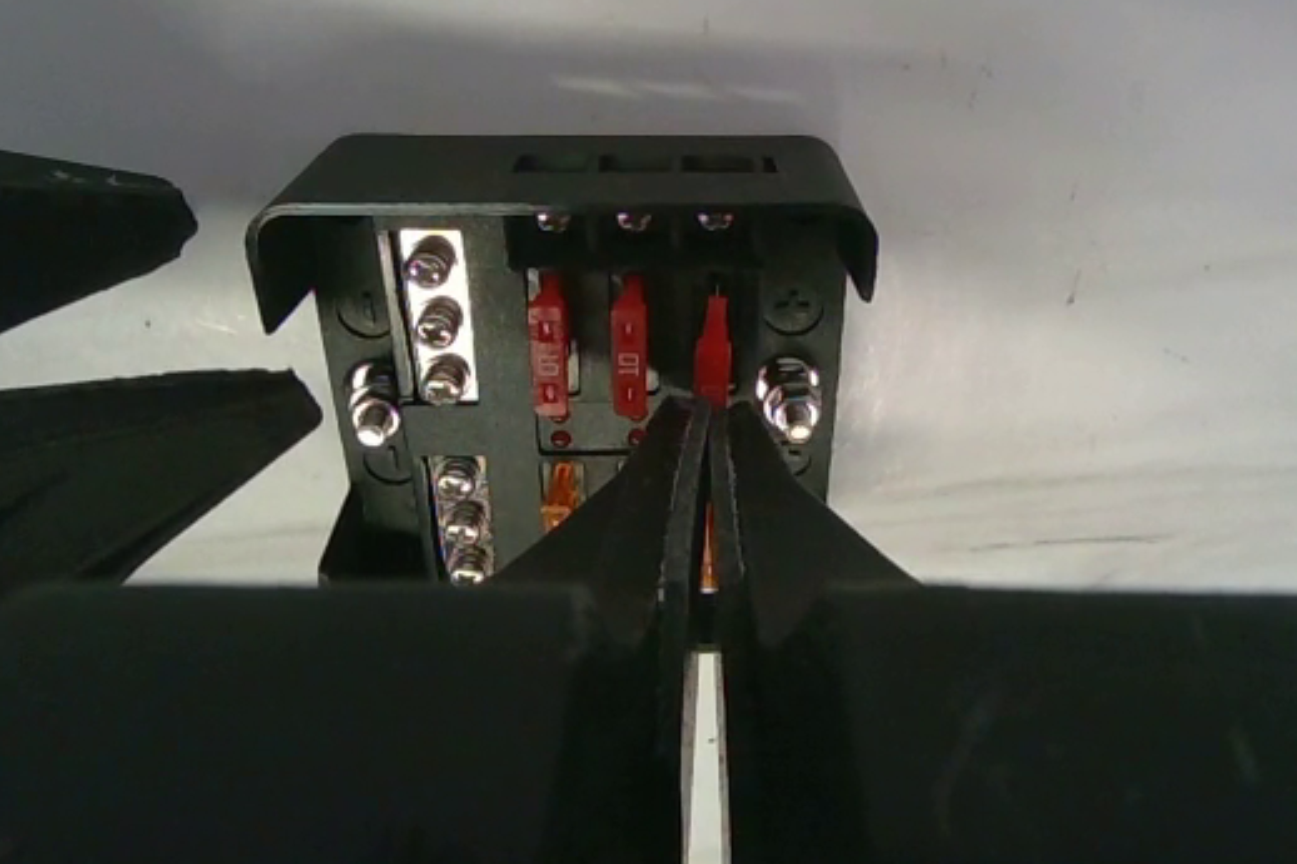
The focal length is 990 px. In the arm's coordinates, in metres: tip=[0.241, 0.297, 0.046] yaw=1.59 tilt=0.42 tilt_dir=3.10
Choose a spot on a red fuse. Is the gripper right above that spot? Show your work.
Red fuse: at (632, 296)
Where the gripper would land: (689, 385)
Gap right in the image ~ -0.008 m
Gap up in the image ~ 0.017 m
Image right, in the arm's axes = (cos(yaw), sin(yaw)) = (cos(1.59), sin(1.59)) = (-0.019, 1.000)
Image up, in the arm's axes = (-sin(yaw), cos(yaw)) = (-1.000, -0.019)
Move = gap right * image right + gap up * image up = -0.008 * (-0.019, 1.000) + 0.017 * (-1.000, -0.019) = (-0.017, -0.008) m
New position = tip + move = (0.241, 0.297) + (-0.017, -0.008) = (0.224, 0.289) m
Distance to move = sqrt((-0.017)**2 + (-0.008)**2) = 0.019 m
Lined up (within 0.02 m)? 0.019 < 0.02, so yes
